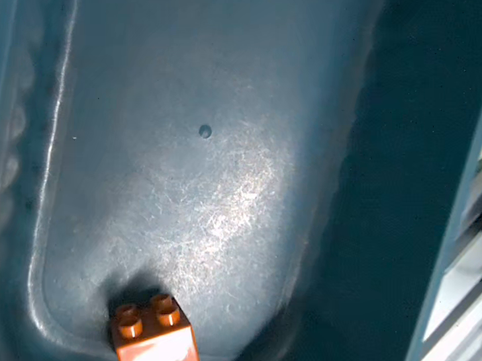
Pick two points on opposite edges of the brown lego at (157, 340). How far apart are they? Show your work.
Real size ≈ 3.0 cm
Opposite edges: (116, 352), (192, 330)
Apparent size = √((192 − 116)² + (352 − 330)²) = 79 px
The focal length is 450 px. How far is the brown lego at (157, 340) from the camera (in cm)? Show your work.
Distance = focal length × real size ÷ apparent size = 450 × 3.0 ÷ 79 = 17.1 cm
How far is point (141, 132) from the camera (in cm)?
19.0
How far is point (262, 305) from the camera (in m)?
0.216
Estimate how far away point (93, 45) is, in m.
0.179
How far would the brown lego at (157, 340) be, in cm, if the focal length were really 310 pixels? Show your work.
Distance = focal length × real size ÷ apparent size = 310 × 3.0 ÷ 79 = 11.8 cm
